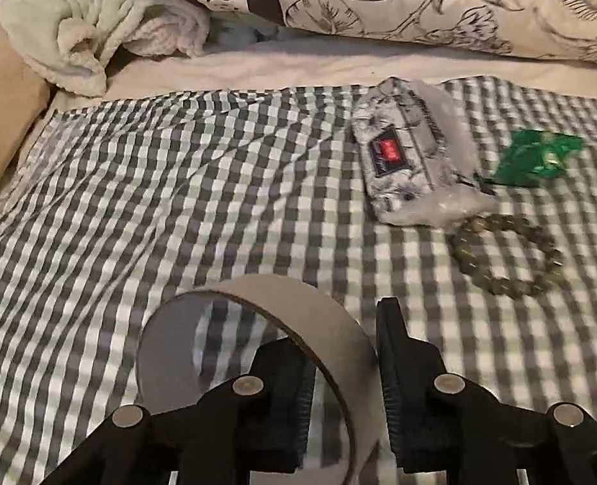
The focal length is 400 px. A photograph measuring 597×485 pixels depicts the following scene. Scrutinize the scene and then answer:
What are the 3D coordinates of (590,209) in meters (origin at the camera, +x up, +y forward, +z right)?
(0.022, 0.248, 0.226)

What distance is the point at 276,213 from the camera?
287mm

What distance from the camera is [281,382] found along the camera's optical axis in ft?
0.27

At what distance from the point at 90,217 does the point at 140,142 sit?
0.300 ft

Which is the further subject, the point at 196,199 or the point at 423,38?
the point at 423,38

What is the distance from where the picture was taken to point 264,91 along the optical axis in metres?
0.39

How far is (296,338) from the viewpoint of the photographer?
93mm

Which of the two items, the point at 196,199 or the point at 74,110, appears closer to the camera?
the point at 196,199

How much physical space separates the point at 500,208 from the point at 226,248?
0.654ft

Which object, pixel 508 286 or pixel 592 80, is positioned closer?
pixel 508 286

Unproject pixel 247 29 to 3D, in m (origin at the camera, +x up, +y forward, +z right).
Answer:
(0.304, 0.510, -0.081)

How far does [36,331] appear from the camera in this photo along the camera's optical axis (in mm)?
240

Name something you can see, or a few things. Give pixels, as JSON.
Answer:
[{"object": "tape roll", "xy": [357, 372]}]

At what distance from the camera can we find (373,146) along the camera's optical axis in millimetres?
287

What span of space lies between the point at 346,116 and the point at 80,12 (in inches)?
16.69

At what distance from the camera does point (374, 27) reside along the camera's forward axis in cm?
38.0

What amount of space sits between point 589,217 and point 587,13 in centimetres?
28.8

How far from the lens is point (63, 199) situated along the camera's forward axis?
318mm
